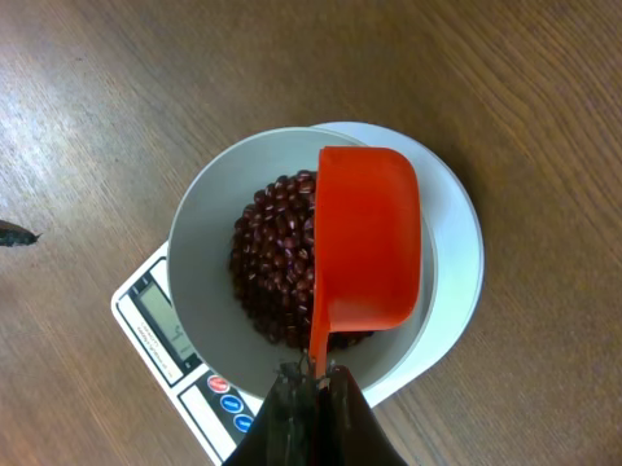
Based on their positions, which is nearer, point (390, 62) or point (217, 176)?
point (217, 176)

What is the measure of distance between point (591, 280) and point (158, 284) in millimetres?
257

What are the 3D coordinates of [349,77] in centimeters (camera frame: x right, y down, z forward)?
(2.4, -9.8, 26.2)

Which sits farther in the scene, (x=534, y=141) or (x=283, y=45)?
(x=283, y=45)

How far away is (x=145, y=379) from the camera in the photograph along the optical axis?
0.295 meters

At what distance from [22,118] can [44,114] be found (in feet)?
0.067

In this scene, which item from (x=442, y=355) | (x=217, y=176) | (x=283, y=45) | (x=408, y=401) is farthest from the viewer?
(x=283, y=45)

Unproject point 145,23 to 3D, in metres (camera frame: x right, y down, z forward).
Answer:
(-0.116, -0.148, 0.297)

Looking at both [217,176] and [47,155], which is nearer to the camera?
[217,176]

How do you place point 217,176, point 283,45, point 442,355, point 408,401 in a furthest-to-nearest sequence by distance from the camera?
point 283,45 → point 408,401 → point 442,355 → point 217,176

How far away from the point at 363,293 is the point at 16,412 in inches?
13.32

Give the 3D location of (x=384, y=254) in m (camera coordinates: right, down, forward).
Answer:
(0.020, 0.006, 0.114)

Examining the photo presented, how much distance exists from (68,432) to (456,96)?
1.165 ft

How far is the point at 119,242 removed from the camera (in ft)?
0.987

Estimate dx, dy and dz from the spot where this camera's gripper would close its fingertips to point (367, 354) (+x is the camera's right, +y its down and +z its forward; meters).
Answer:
(0.024, 0.023, 0.104)

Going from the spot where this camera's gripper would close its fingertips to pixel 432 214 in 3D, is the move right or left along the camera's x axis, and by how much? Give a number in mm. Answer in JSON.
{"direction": "right", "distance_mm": 58}

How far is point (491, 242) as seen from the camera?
241 millimetres

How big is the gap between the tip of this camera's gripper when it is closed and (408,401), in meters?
0.180

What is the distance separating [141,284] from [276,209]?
11.4 cm

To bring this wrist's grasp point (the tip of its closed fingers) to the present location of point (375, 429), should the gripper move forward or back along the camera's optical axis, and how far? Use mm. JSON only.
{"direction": "back", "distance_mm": 30}

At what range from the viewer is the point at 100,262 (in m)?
0.305

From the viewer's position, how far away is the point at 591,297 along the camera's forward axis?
0.749 feet

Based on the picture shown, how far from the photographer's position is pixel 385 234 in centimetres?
11.5

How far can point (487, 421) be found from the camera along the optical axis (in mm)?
241

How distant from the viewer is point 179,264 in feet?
0.655

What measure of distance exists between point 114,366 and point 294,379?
0.266 meters

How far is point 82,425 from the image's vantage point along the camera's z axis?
1.010 feet
